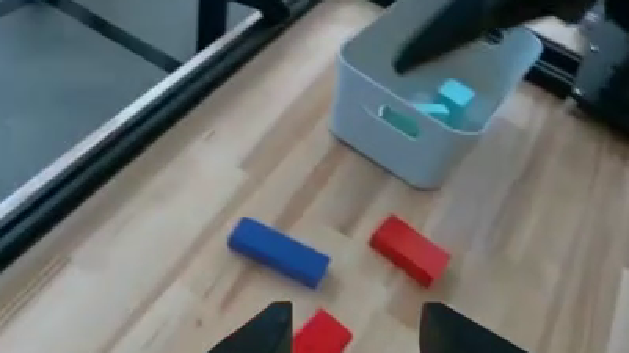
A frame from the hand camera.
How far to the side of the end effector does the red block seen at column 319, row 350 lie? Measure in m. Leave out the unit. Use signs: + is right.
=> -0.011
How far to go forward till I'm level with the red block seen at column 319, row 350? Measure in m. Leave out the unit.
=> 0.188
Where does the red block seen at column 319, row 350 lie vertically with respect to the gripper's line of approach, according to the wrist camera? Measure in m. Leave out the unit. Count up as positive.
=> -0.123
